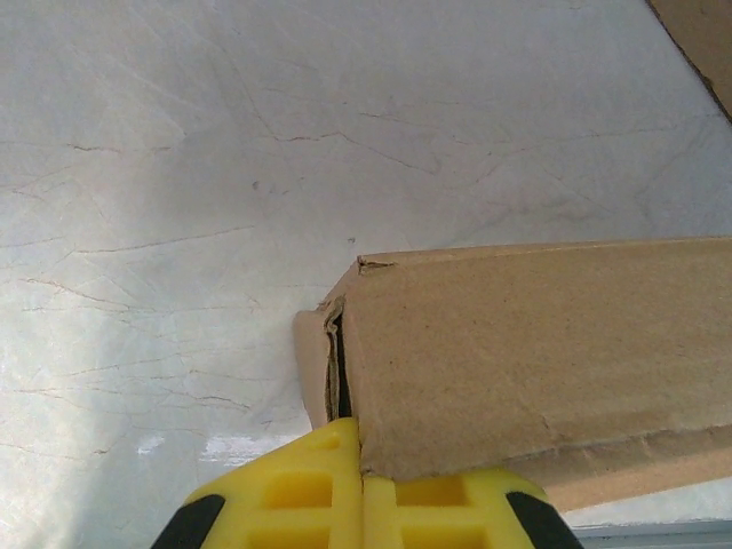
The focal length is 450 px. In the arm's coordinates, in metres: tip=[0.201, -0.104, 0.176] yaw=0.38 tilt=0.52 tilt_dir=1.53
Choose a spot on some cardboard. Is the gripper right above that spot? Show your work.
Cardboard: at (700, 23)
Going straight down, the gripper lands at: (296, 344)
Offset right in the image: about 0.265 m
Offset up in the image: about 0.203 m
Image right, in the arm's axes = (cos(yaw), sin(yaw)) = (cos(0.38), sin(0.38)) = (0.929, 0.371)
Image up, in the arm's axes = (-sin(yaw), cos(yaw)) = (-0.371, 0.929)
Move = offset right * image right + offset up * image up = 0.265 * (0.929, 0.371) + 0.203 * (-0.371, 0.929) = (0.171, 0.287) m
Target = tip + move = (0.201, -0.104) + (0.171, 0.287) = (0.372, 0.183) m
Distance to move = sqrt(0.171^2 + 0.287^2) = 0.334 m
Lined up (within 0.02 m)? 0.334 >= 0.02, so no
